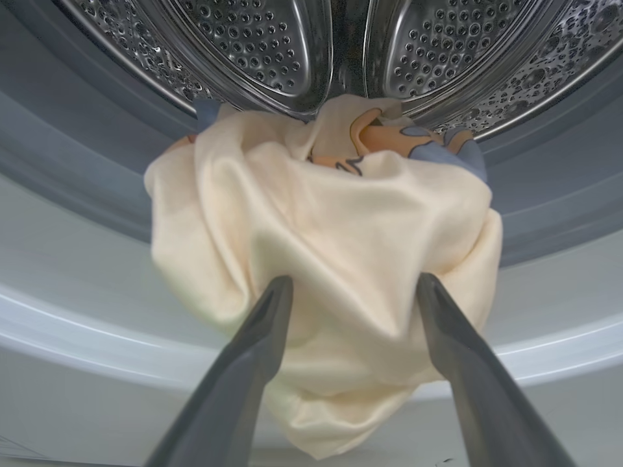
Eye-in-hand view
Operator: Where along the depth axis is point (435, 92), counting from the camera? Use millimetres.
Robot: 362 millimeters
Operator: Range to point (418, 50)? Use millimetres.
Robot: 340 millimeters
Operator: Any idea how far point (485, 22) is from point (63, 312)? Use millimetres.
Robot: 425 millimeters
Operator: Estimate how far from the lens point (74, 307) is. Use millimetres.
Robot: 147 millimeters
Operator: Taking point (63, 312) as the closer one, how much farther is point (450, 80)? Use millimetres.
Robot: 203 millimeters
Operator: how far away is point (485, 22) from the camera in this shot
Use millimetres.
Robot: 311 millimeters
